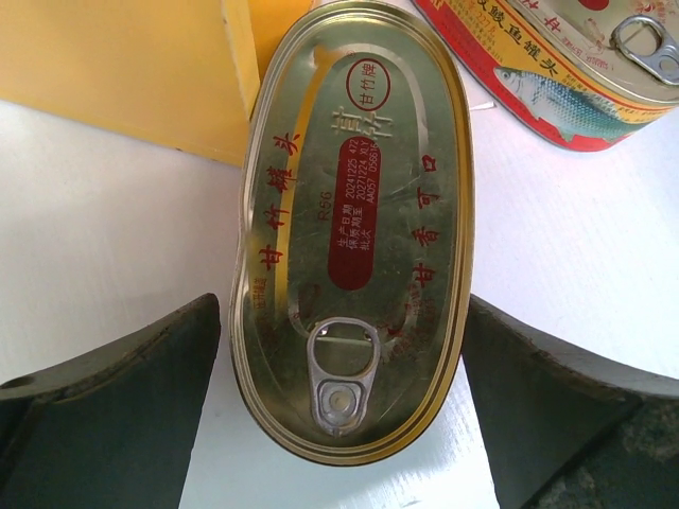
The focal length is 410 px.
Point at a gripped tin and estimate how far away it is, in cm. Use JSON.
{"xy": [352, 281], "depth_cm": 12.5}
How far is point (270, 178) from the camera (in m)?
0.13
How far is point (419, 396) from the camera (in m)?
0.12
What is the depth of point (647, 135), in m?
0.19
